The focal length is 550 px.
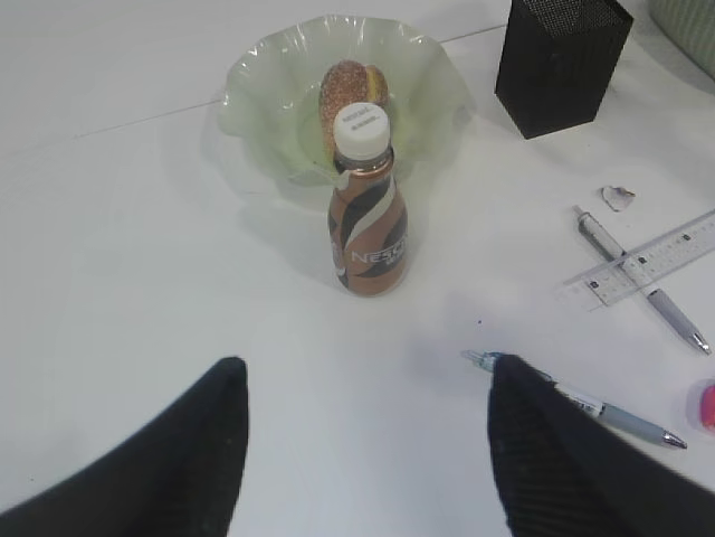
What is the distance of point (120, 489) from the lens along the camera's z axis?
2.81 inches

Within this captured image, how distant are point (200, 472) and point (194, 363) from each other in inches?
13.33

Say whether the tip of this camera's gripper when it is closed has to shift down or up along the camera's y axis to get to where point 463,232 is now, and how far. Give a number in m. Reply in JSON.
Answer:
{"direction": "up", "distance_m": 0.047}

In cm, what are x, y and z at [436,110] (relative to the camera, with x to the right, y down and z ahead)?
(7.0, -12.7, 49.6)

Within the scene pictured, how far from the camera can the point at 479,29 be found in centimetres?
60.7

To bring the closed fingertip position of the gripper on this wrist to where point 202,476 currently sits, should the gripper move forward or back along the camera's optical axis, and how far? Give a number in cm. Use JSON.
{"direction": "back", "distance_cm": 2.9}

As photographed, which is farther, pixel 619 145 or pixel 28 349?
pixel 619 145

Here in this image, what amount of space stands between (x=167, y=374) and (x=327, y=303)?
0.425ft

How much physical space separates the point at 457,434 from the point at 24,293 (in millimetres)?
360

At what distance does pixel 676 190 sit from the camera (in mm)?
475

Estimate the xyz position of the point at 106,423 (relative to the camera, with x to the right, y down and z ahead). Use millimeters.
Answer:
(-178, 122, 391)

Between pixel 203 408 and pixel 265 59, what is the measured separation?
481mm

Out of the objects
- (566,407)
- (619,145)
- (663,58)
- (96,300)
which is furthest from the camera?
(663,58)

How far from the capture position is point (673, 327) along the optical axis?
1.332 feet

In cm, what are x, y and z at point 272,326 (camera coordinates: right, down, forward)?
(-6.7, 5.8, 42.5)

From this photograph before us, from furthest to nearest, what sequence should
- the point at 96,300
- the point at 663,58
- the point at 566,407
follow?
the point at 663,58
the point at 96,300
the point at 566,407

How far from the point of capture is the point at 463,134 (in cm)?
52.3

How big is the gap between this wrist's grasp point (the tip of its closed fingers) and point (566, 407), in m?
0.04

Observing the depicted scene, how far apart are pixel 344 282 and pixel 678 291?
25.5 cm

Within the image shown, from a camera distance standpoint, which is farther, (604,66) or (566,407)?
(604,66)

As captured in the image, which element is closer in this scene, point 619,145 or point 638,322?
point 638,322

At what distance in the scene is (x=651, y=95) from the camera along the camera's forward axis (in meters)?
0.54

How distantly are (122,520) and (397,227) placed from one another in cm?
31.5

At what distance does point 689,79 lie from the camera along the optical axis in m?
0.55

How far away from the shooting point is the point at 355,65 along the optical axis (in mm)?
491

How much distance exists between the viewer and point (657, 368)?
39.1cm

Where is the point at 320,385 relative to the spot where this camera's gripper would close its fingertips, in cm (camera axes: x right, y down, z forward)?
(-3.0, 6.6, 27.7)
